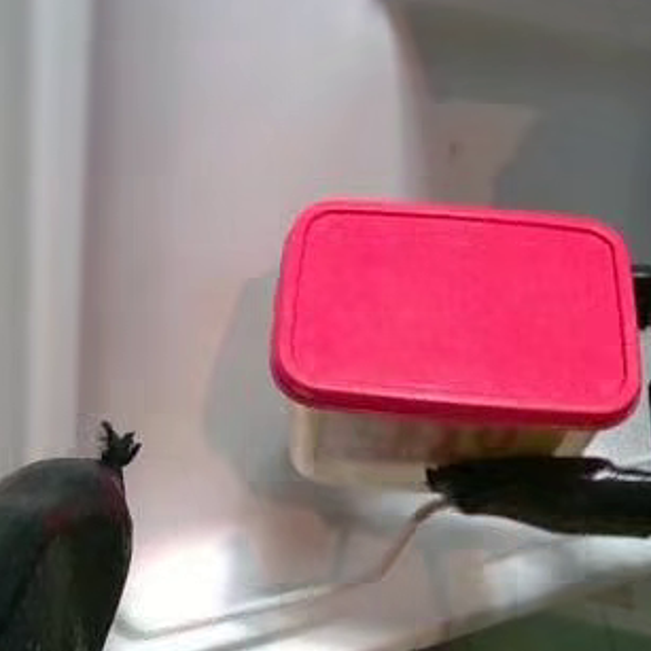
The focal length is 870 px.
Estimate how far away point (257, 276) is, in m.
0.29
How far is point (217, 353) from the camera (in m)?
0.29
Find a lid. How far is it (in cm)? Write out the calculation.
Position in the image: (476, 317)
Endpoints: (277, 302), (636, 326)
Size in the image = √((636 - 277)² + (326 - 302)²) = 360 px
Actual size ≈ 9.4 cm
Distance from the camera = focal length · actual size / size in the image = 870 · 9.4 / 360 = 22.7 cm
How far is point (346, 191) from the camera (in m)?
0.29
